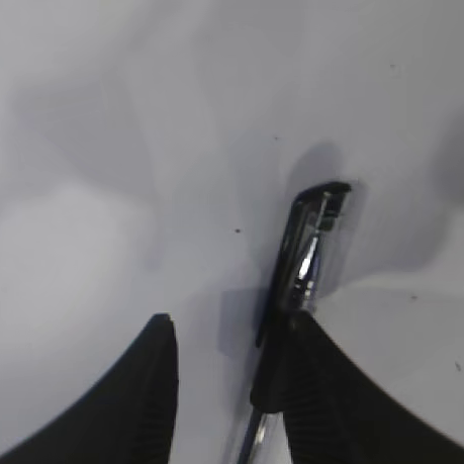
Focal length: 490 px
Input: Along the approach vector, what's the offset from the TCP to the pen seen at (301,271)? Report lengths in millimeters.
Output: 14
